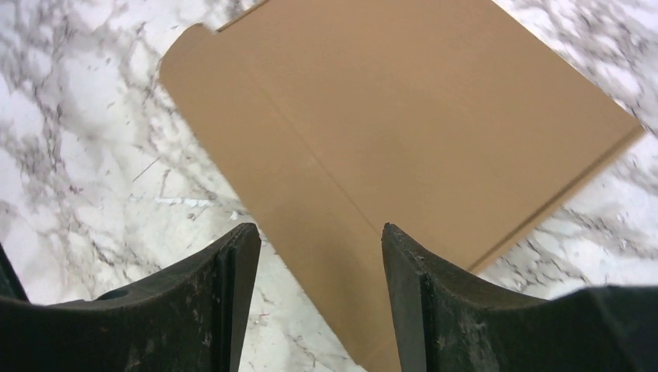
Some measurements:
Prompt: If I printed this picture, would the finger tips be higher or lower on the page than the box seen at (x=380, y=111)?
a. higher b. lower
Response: b

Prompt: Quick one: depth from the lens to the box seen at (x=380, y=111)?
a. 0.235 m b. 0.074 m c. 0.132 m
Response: a

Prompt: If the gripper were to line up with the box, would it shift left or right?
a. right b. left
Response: a

